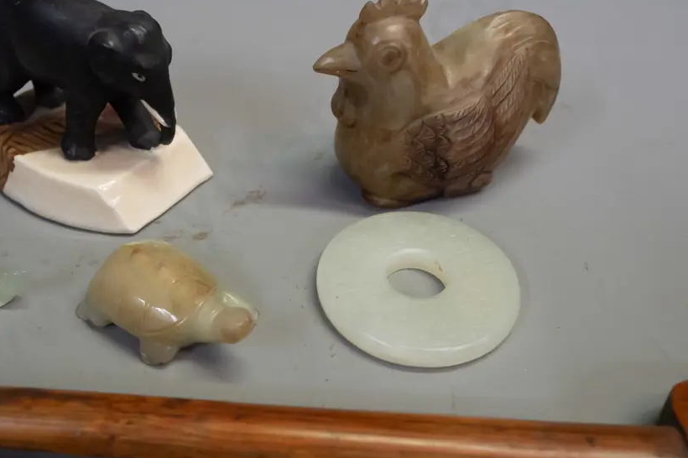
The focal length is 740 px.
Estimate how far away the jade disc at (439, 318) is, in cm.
30.0
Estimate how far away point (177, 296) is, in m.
0.229
